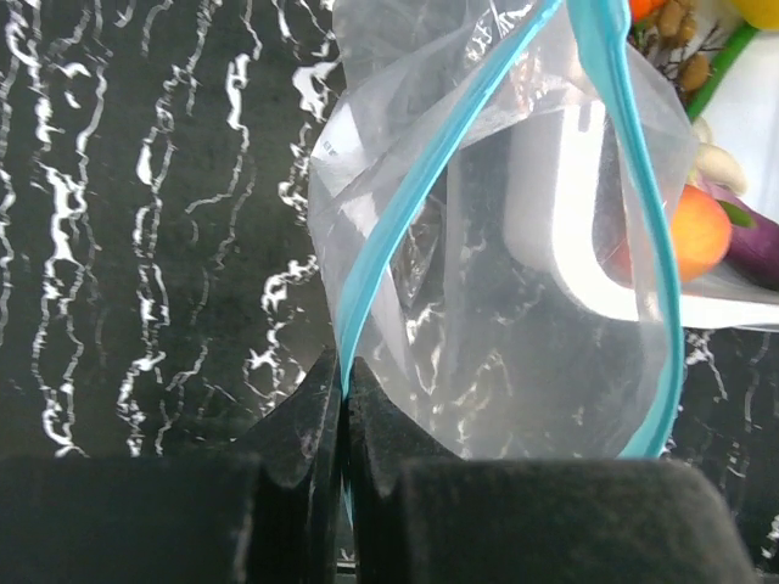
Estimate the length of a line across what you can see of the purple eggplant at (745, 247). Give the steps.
True size ≈ 4.4 cm
Edges: (732, 268), (766, 218)
Size in pixels = √((766 − 732)² + (268 − 218)²) = 60 px
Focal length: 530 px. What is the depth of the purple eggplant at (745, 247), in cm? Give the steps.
Distance from the camera = focal length × true size ÷ size in pixels = 530 × 4.4 ÷ 60 = 38.9 cm
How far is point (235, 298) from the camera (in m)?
0.382
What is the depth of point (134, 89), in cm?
36.0
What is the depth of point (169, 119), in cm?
36.6
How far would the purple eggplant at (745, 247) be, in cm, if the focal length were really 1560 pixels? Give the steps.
Distance from the camera = focal length × true size ÷ size in pixels = 1560 × 4.4 ÷ 60 = 114.4 cm
